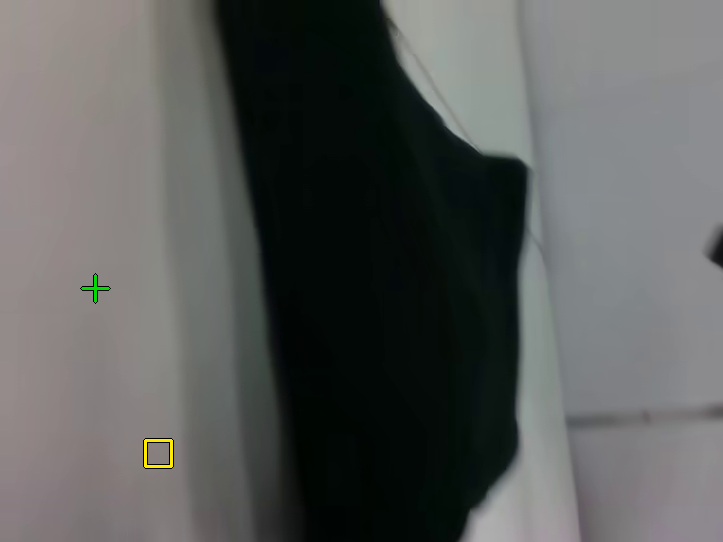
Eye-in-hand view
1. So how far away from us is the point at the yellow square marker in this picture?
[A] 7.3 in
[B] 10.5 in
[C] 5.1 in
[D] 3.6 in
[A] 7.3 in
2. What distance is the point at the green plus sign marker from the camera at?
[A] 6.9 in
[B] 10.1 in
[A] 6.9 in
